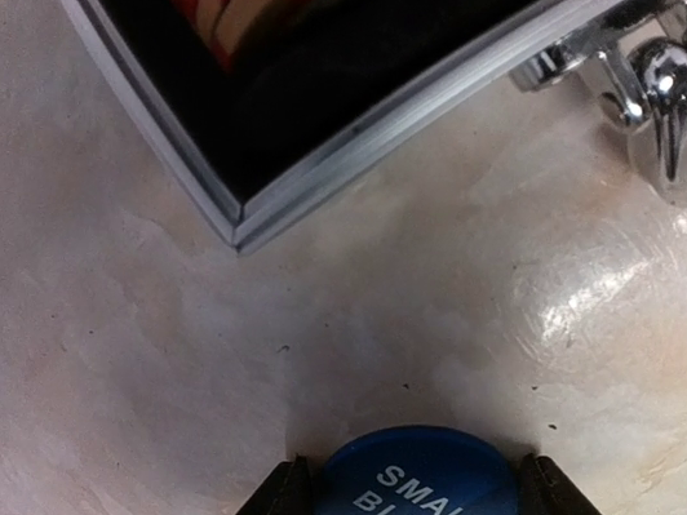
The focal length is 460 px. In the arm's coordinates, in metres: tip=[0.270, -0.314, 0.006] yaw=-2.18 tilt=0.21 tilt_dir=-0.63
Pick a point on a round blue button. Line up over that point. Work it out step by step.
Round blue button: at (411, 493)
Spot straight below the gripper: (413, 480)
Offset right in the image ≈ 0.000 m
Offset up in the image ≈ 0.000 m
Image right, in the arm's axes = (cos(yaw), sin(yaw)) = (cos(-2.18), sin(-2.18)) = (-0.572, -0.820)
Image up, in the arm's axes = (-sin(yaw), cos(yaw)) = (0.820, -0.572)
Move = offset right × image right + offset up × image up = 0.000 × (-0.572, -0.820) + 0.000 × (0.820, -0.572) = (0.000, 0.000) m
New position = tip + move = (0.270, -0.314) + (0.000, 0.000) = (0.270, -0.314) m
Length of the move = √(0.000² + 0.000²) = 0.000 m
Lined up to begin with (within 0.02 m)? 0.000 < 0.02, so yes
